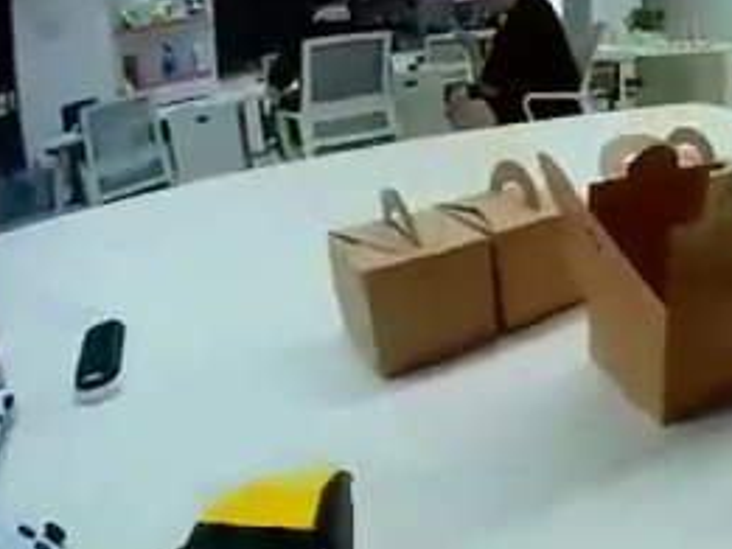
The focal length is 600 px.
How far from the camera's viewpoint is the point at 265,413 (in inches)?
16.09

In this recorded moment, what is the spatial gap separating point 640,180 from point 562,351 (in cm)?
13.7

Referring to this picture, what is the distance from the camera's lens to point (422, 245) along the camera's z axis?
410 mm

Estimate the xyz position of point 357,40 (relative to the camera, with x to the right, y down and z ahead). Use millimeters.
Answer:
(-91, -1066, 2635)

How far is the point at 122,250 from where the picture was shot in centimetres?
81.0

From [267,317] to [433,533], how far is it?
0.301m

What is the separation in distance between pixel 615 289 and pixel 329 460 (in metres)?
0.201

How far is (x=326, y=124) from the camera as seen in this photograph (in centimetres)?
276.4

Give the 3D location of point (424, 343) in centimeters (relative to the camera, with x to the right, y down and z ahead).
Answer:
(4.1, 4.8, 42.1)

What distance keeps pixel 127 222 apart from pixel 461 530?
832 millimetres

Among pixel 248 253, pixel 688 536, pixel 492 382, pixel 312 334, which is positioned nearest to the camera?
pixel 688 536

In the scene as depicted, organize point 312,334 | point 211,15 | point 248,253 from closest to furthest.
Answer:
point 312,334, point 248,253, point 211,15

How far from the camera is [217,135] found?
10.438 ft

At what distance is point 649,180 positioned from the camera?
0.339 meters

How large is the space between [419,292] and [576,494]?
0.576 feet

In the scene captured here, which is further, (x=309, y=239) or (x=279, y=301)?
(x=309, y=239)

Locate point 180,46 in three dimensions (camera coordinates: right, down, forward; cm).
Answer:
(-137.9, -145.1, 374.4)

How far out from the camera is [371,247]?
424 mm

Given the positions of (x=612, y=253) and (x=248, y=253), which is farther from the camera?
(x=248, y=253)

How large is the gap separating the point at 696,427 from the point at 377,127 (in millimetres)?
2687

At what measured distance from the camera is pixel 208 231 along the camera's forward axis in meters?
0.823

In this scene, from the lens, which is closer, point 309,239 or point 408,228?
point 408,228

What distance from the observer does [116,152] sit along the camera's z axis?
3.140 m
